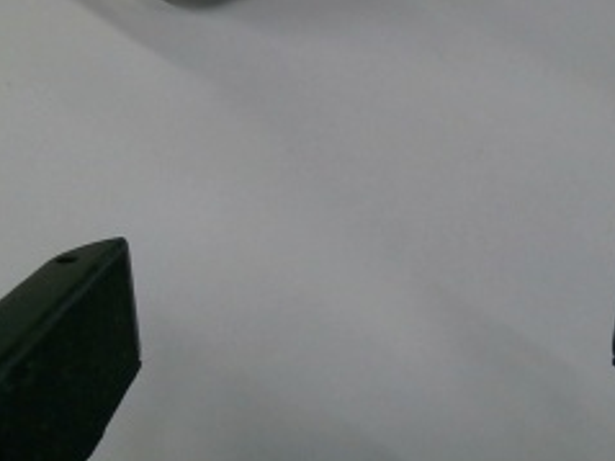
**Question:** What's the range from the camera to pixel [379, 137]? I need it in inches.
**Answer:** 8.0

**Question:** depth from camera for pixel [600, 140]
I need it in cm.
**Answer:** 22.5

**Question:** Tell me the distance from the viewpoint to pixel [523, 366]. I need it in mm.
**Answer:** 149

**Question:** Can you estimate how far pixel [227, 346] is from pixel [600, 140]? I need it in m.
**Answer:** 0.177

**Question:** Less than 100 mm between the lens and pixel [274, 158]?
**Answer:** Nope

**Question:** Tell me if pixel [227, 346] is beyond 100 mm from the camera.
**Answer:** Yep

